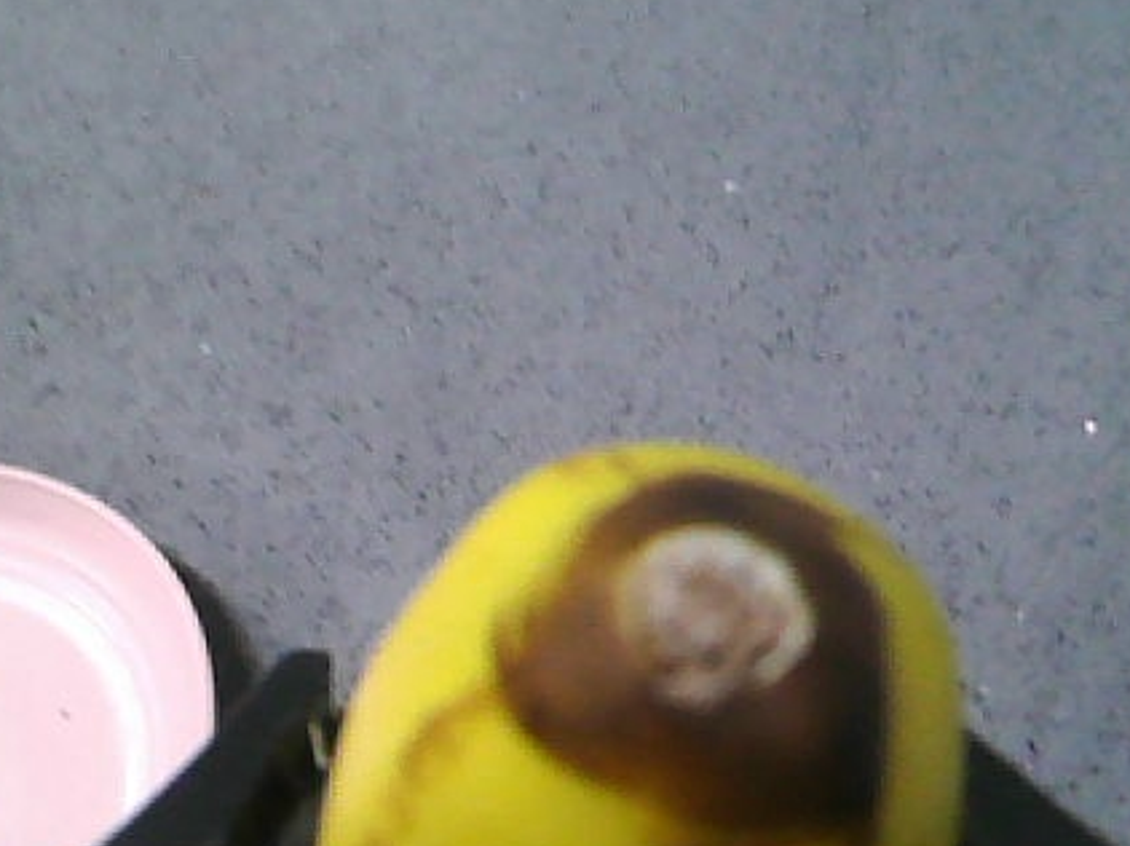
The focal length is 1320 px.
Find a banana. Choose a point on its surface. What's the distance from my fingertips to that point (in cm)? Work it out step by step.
Where the fingertips would meet: pixel (587, 743), depth ≈ 11.7 cm
Banana: pixel (643, 799), depth ≈ 6.8 cm
Forward = object depth − fingertip depth = 6.8 − 11.7 = -4.9 cm
Right of the fingertips ≈ 0.2 cm
Down from the fingertips ≈ -1.0 cm
Total distance = √(forward² + right² + down²) = √((-4.9)² + 0.2² + (-1.0)²) = 5.0 cm
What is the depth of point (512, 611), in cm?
7.6
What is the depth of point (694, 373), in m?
0.414
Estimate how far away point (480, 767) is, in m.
0.071
